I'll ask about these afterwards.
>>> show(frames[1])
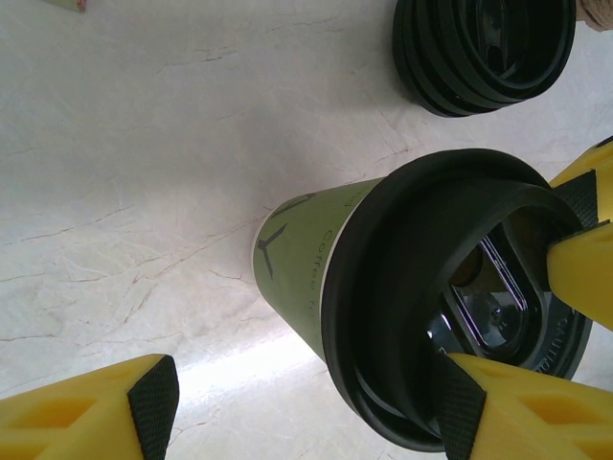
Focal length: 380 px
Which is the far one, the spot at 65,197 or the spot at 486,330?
That would be the spot at 65,197.
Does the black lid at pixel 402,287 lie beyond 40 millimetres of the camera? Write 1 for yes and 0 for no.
1
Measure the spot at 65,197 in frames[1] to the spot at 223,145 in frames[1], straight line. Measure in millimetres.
That's roughly 72 millimetres.
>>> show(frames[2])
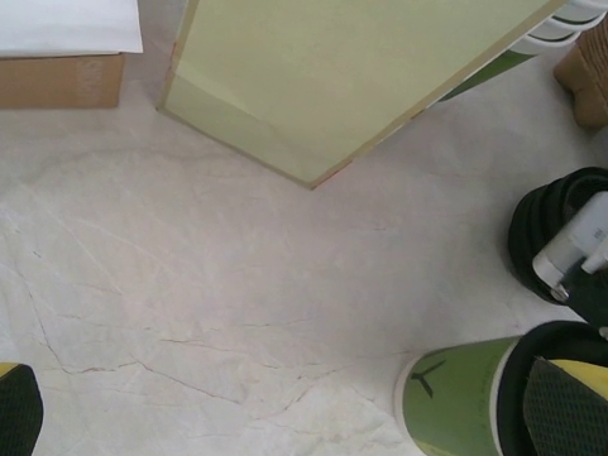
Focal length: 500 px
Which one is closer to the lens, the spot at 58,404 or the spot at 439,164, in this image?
The spot at 58,404 sits closer.
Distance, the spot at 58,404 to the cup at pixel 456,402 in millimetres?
It comes to 194 millimetres.
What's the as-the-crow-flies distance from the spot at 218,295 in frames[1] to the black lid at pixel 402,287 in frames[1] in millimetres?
Around 123 millimetres.
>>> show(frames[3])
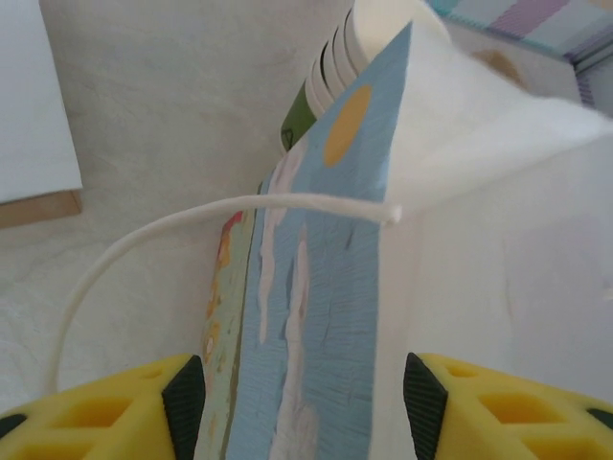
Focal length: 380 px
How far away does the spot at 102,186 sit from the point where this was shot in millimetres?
317 millimetres from the camera.
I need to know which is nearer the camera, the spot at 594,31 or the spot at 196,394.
The closer one is the spot at 196,394.
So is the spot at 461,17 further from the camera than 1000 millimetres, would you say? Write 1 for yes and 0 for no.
0
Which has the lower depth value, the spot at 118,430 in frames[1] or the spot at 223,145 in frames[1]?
The spot at 118,430 in frames[1] is closest.
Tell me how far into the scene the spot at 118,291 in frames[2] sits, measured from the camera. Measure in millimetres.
Around 261 millimetres.
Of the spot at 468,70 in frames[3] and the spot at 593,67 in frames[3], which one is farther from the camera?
The spot at 593,67 in frames[3] is deeper.
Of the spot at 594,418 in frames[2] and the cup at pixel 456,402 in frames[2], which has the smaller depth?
The spot at 594,418 in frames[2] is closer to the camera.
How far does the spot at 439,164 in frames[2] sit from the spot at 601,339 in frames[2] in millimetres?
Roughly 172 millimetres.
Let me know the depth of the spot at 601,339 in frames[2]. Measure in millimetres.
Looks like 233 millimetres.
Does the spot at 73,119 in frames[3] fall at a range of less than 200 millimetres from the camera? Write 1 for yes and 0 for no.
0
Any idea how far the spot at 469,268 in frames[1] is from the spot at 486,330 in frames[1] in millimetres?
They're about 18 millimetres apart.
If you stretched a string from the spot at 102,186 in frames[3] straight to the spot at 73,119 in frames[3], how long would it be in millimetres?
64 millimetres
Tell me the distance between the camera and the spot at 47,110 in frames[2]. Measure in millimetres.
Approximately 265 millimetres.
